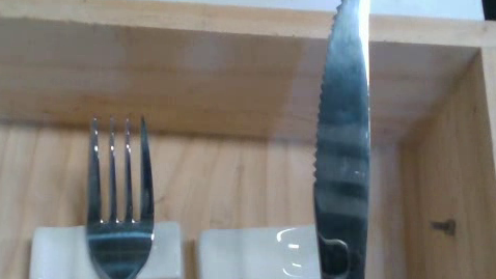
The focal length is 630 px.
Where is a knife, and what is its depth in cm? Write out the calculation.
Location: (342, 178)
Edges: (316, 171), (369, 172)
Apparent size = √((369 − 316)² + (172 − 171)²) = 53 px
True size ≈ 1.4 cm
Depth = focal length × true size / apparent size = 630 × 1.4 / 53 = 16.6 cm
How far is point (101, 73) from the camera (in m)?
0.315
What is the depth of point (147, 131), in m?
0.361
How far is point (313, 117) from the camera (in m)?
0.344
